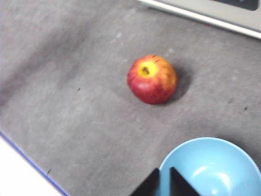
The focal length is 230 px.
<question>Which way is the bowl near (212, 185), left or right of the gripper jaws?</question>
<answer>Right</answer>
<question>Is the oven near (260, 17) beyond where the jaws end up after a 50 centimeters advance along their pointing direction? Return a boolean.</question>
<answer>False</answer>
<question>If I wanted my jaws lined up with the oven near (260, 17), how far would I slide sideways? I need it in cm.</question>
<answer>Right by 13.2 centimeters</answer>
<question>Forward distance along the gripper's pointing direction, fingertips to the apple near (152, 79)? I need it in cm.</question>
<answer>21.6 centimeters</answer>
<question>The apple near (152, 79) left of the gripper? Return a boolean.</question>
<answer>True</answer>
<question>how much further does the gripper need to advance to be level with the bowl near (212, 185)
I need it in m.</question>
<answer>0.145 meters</answer>
